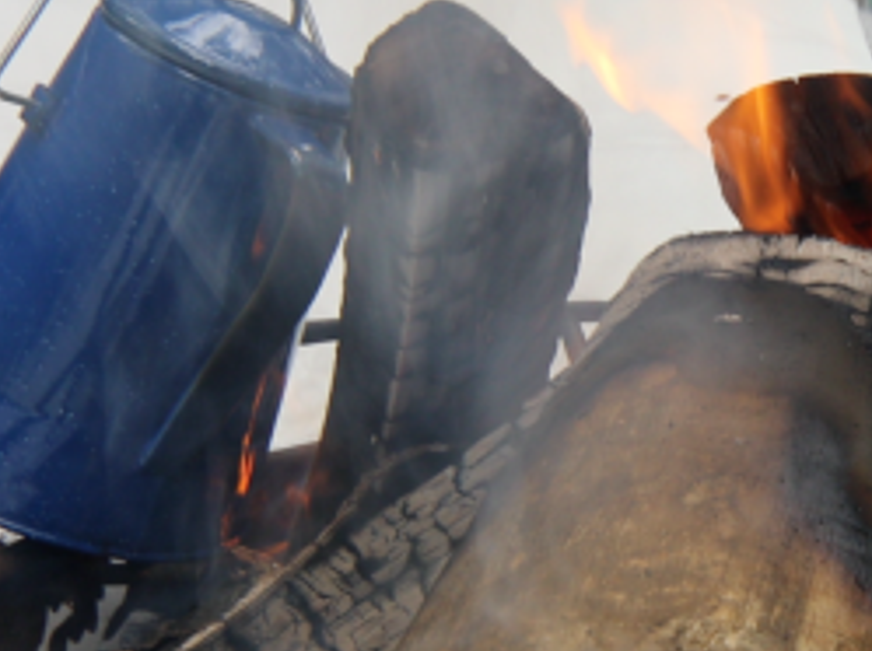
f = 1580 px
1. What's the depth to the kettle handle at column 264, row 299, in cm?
59.2 centimeters.
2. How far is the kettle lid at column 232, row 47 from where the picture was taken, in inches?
24.6 inches.
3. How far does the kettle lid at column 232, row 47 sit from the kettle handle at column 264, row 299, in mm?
106 millimeters.
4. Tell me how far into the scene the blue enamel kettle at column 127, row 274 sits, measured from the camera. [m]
0.611 meters.
